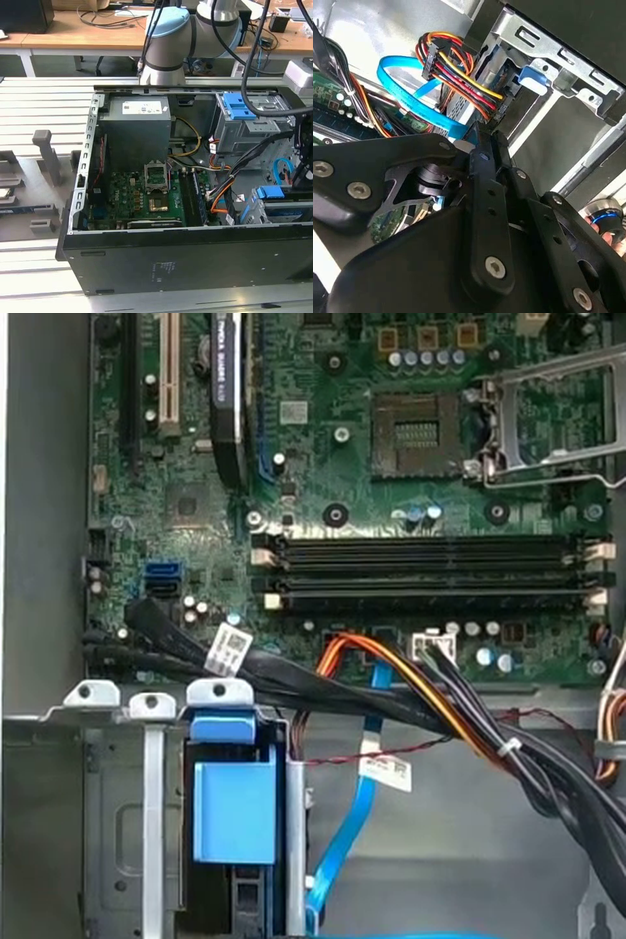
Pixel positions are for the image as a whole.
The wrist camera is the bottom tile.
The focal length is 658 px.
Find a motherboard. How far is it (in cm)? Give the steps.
Pixel: (416, 477)
Edges: (90, 497), (606, 497)
Size in pixels = 606 - 90 = 516 px
Actual size ≈ 24.2 cm
Distance from the camera = focal length * actual size / size in pixels = 658 * 24.2 / 516 = 30.9 cm
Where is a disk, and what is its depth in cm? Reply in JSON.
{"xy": [234, 814], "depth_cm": 16.9}
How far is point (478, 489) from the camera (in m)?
0.305
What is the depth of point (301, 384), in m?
0.315
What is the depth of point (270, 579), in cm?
30.1
